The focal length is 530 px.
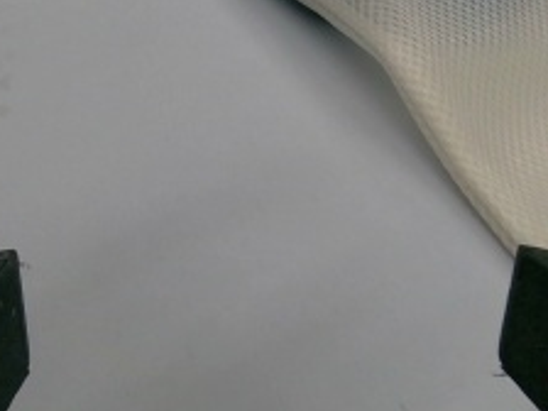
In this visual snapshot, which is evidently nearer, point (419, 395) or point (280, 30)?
point (419, 395)

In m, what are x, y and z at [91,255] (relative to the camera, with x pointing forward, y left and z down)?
(0.197, 0.070, 0.019)

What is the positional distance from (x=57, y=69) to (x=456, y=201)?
0.20m

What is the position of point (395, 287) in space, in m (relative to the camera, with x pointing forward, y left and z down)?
(0.193, -0.042, 0.029)

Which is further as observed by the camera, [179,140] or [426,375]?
[179,140]

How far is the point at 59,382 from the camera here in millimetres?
166

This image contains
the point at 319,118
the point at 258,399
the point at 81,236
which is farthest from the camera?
the point at 319,118

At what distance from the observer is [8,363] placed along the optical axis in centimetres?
8.3

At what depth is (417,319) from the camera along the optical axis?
0.608 feet

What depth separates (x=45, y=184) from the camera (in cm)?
21.9

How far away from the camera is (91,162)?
227mm

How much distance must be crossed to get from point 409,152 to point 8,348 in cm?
18.8

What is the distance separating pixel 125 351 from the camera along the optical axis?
6.84 inches

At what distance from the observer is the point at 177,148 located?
0.23 metres

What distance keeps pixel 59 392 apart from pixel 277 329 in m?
0.08

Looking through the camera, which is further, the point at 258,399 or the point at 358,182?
the point at 358,182

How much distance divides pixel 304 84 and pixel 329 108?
0.066ft

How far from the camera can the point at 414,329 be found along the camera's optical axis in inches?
7.21

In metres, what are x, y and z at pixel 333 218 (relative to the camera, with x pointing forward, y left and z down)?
(0.211, -0.023, 0.005)

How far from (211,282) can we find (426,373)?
7.8 centimetres

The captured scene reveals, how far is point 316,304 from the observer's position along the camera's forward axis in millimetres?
187

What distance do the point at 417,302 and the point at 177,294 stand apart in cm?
8.4

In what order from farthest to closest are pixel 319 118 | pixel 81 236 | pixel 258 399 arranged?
pixel 319 118, pixel 81 236, pixel 258 399
